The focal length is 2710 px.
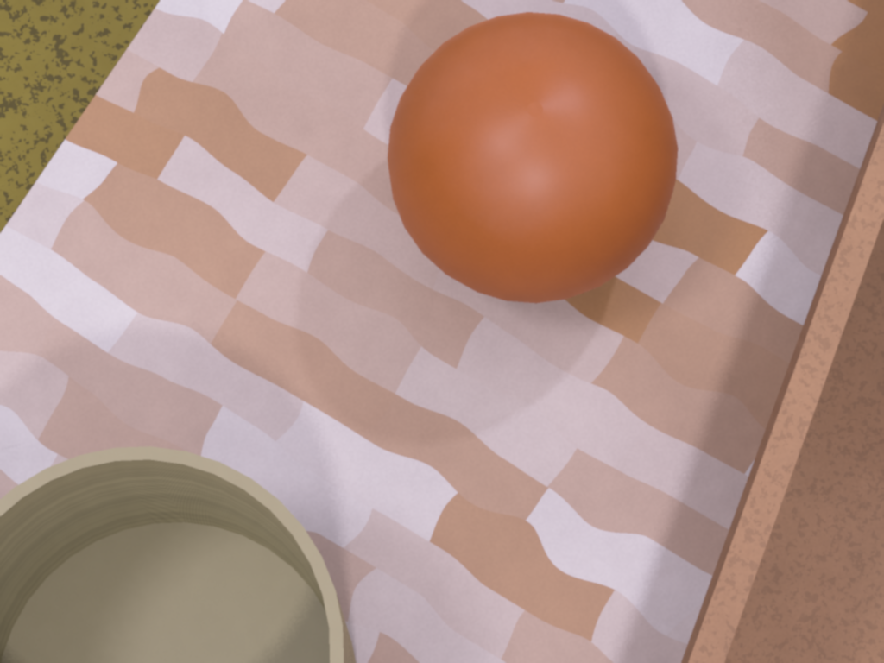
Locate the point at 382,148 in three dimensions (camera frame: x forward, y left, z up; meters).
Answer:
(0.702, 0.015, 0.048)

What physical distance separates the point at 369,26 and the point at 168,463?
15.9 centimetres

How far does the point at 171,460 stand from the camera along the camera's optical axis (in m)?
0.601

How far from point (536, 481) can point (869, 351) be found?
0.090 m

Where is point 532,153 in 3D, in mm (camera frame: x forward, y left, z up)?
(627, -21, 41)

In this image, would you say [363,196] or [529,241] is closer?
[529,241]

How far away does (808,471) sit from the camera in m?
0.675

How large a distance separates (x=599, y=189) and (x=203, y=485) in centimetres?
11.5

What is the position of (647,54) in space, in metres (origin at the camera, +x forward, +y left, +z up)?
(0.707, -0.054, 0.072)

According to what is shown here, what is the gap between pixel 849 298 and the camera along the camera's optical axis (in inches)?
24.09

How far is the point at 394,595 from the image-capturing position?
0.672 m

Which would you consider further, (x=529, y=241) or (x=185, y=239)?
(x=185, y=239)

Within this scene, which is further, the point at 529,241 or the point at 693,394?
the point at 693,394

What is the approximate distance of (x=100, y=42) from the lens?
1684mm

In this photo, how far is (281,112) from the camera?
27.74 inches

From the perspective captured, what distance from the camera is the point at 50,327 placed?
0.691 m

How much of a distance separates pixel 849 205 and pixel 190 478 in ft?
0.588

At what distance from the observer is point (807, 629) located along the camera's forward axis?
66.5 cm

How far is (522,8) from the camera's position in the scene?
71.1cm

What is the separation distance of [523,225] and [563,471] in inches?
3.02

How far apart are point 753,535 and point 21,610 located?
18.7 cm
